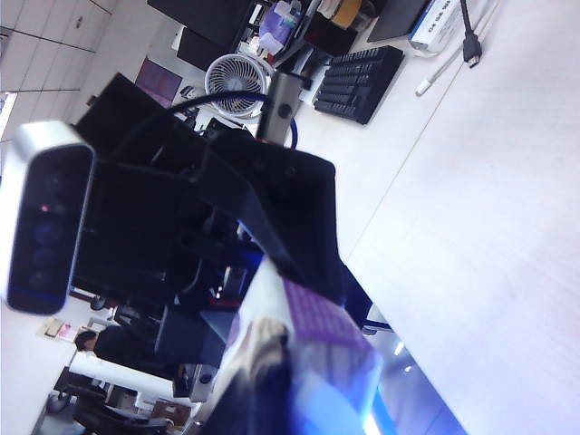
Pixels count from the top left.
- farther of the spot at (x=439, y=73) and the spot at (x=538, y=378): The spot at (x=439, y=73).
- the spot at (x=465, y=317) depth value: 33.8 centimetres.
- farthest of the spot at (x=146, y=76) and the spot at (x=7, y=275): The spot at (x=146, y=76).
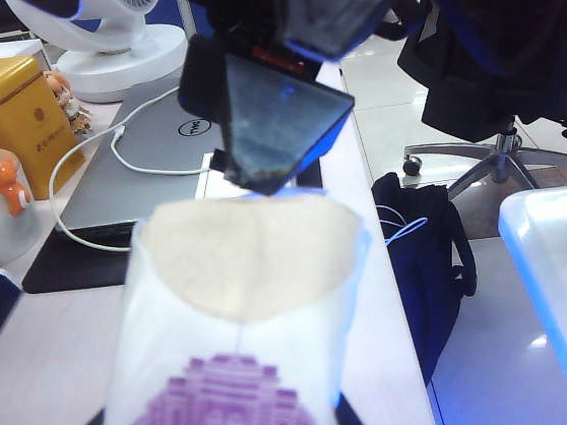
- farther of the spot at (x=336, y=80) and the spot at (x=183, y=392): The spot at (x=336, y=80).
- the spot at (x=444, y=310) depth value: 92.1 centimetres.
- farthest of the spot at (x=408, y=133) and the spot at (x=289, y=336): The spot at (x=408, y=133).
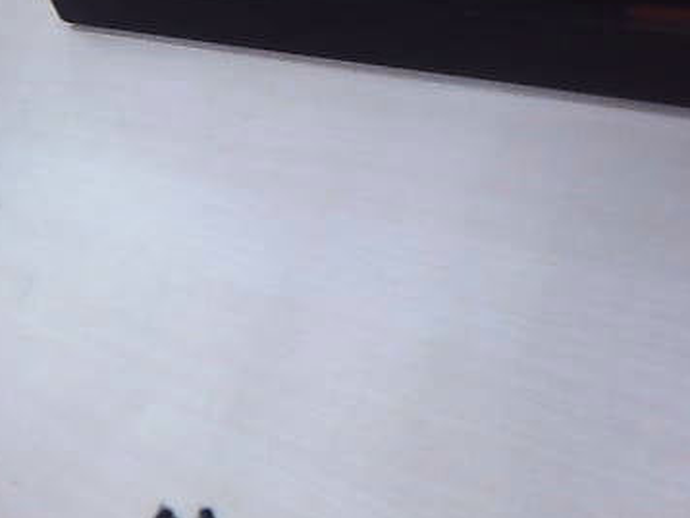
- the spot at (x=631, y=262) depth value: 23.5 centimetres.
- farthest of the spot at (x=174, y=27) and the spot at (x=482, y=359): The spot at (x=174, y=27).
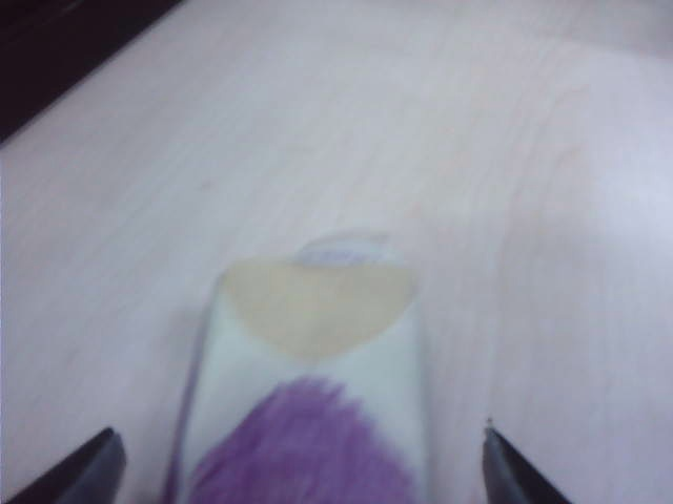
- the spot at (x=390, y=431) depth value: 10.0 centimetres.
- farthest of the spot at (x=468, y=167) and the spot at (x=196, y=38): The spot at (x=196, y=38).
